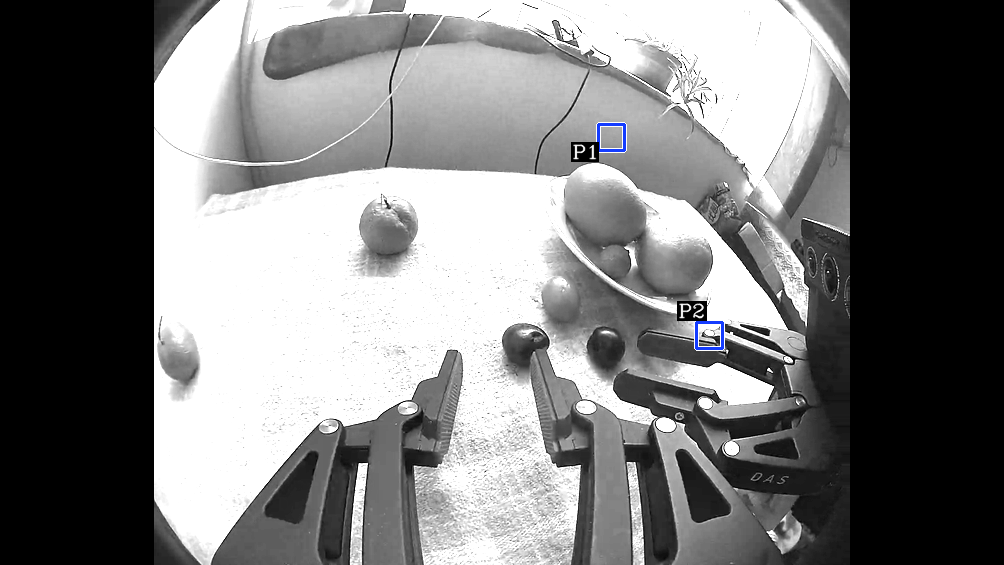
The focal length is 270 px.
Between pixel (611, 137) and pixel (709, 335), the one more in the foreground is pixel (709, 335).
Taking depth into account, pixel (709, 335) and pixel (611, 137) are 0.452 meters apart.
